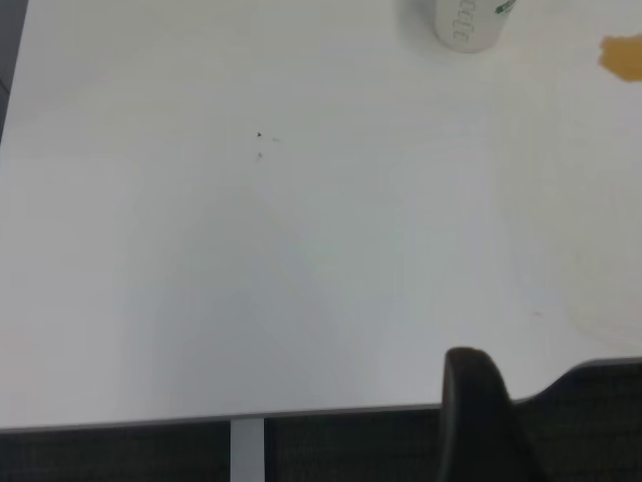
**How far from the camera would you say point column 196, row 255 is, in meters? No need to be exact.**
Around 0.51 m

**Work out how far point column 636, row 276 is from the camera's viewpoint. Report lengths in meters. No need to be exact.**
Around 0.50 m

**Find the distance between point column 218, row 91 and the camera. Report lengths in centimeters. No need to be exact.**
Around 58 cm

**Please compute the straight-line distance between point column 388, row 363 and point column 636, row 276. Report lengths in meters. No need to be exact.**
Around 0.20 m

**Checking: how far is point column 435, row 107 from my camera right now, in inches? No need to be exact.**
Around 22 in

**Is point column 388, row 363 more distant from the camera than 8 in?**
Yes

